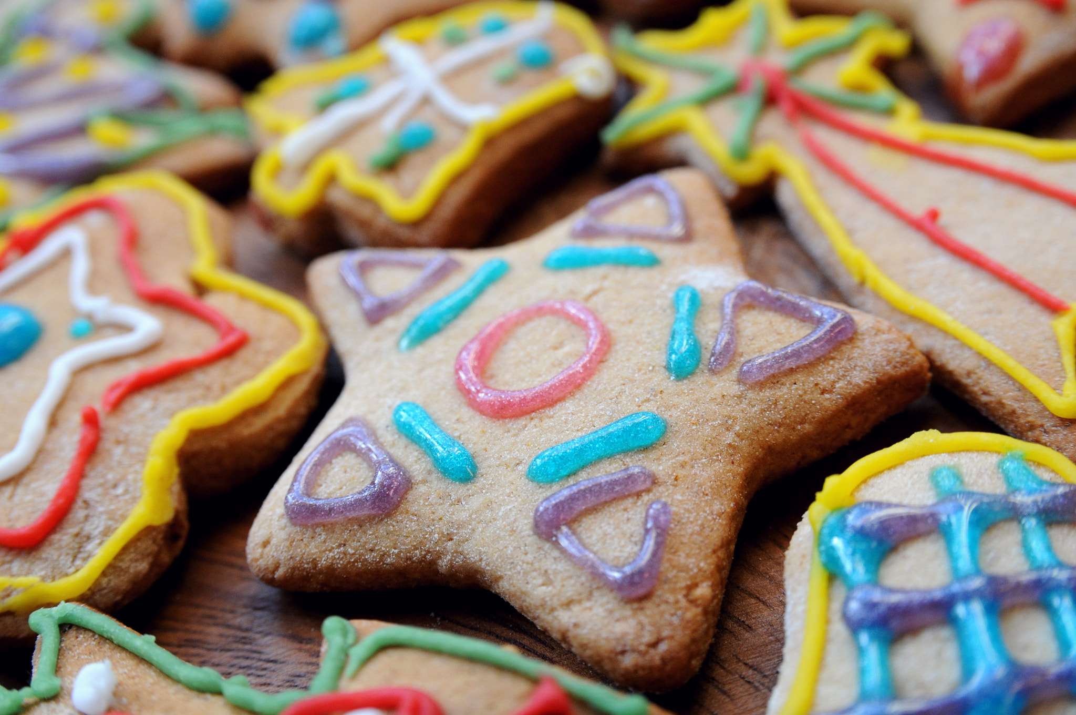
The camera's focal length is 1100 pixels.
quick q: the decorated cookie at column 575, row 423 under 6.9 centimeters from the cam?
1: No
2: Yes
1: No
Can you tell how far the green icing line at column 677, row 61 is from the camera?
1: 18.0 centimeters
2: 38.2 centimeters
1: 18.0 centimeters
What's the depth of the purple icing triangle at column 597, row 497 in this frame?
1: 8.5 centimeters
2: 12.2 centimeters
2: 12.2 centimeters
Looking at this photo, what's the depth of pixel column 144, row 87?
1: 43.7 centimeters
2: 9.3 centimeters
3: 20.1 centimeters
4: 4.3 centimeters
3: 20.1 centimeters
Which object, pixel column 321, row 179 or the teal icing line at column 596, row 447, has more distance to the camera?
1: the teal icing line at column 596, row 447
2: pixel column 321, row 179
2: pixel column 321, row 179
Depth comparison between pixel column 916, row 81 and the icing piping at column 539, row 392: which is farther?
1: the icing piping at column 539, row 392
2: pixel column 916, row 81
2: pixel column 916, row 81
